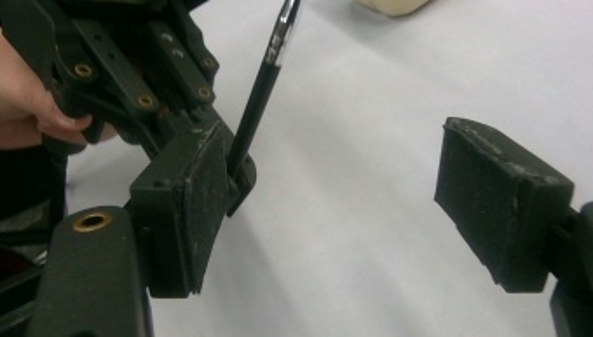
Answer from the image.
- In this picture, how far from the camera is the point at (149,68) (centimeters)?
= 17.3
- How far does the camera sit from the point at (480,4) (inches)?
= 10.9
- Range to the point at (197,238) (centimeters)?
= 8.4
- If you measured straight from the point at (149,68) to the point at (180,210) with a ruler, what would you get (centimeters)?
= 12.0
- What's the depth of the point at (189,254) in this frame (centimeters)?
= 7.9
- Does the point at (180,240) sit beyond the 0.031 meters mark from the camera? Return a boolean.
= true
